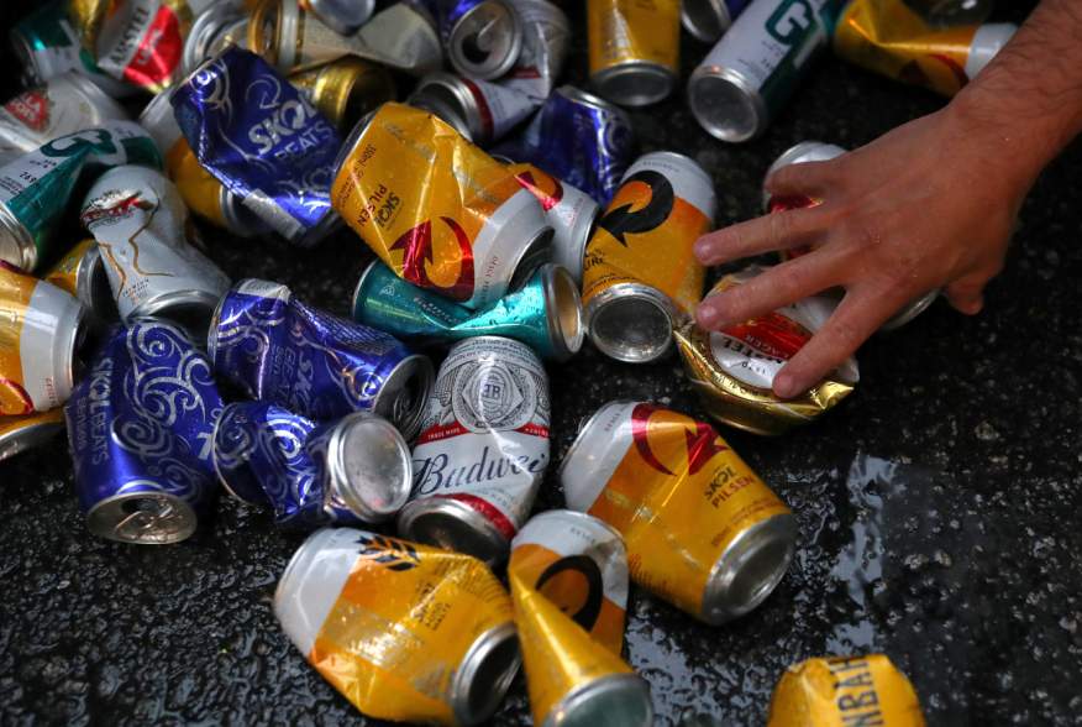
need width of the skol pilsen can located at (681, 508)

I'd estimate 2.9 inches.

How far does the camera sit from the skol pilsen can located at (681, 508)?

It's about 30.7 inches away.

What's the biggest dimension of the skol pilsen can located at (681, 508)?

Around 4.4 inches, longest side.

